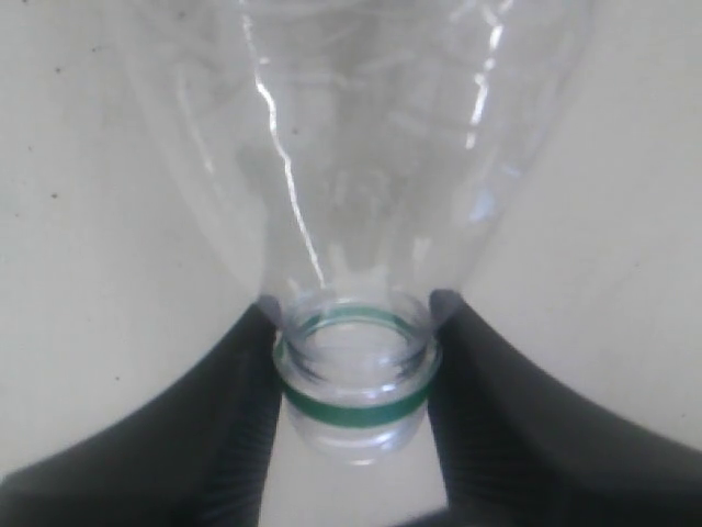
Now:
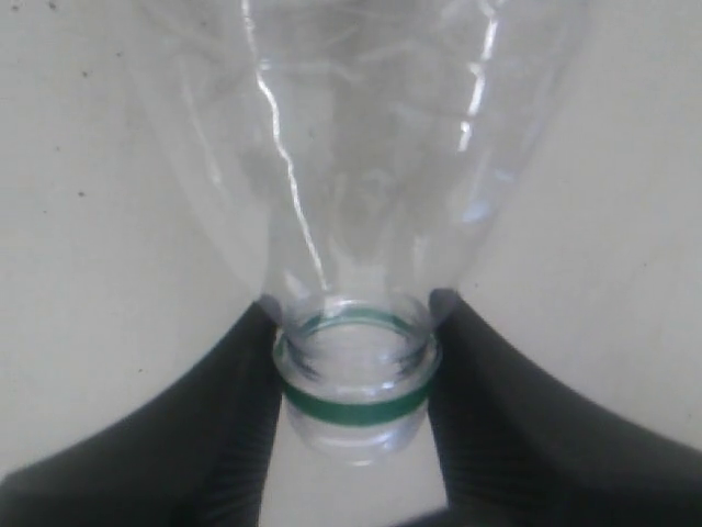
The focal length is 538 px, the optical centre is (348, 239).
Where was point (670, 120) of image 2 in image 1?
[667, 116]
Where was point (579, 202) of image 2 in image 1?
[574, 200]
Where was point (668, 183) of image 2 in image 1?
[664, 181]
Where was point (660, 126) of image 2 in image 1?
[657, 122]
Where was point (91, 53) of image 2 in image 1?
[64, 47]
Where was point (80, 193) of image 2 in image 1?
[54, 194]
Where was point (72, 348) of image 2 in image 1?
[51, 355]
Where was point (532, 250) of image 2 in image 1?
[526, 250]
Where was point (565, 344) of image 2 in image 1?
[559, 344]
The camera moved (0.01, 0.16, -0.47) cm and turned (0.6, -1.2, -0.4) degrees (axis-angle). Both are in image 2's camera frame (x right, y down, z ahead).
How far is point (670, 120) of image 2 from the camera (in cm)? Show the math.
Match in image 1: (667, 116)
Lens distortion: small
Without the rotation = (667, 116) rotated by (-0.6, 1.2, 0.4) degrees = (682, 123)
Parallax in x = 682 - 670 = 12 px
Pixels from centre = 682 - 348 = 334 px
Depth = (focal length * move right - pixels from centre * move ahead) / parallax = (538 * 0.01 - 334 * (-0.47)) / 12 = (5.38 - (-156.98)) / 12 = 162.36 / 12 = 13.5 cm
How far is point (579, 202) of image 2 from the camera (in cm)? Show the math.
Match in image 1: (574, 200)
Lens distortion: small
Without the rotation = (574, 200) rotated by (-0.6, 1.2, 0.4) degrees = (587, 207)
Parallax in x = 587 - 579 = 8 px, too small to triangulate
Estimated depth: about 14.3 cm
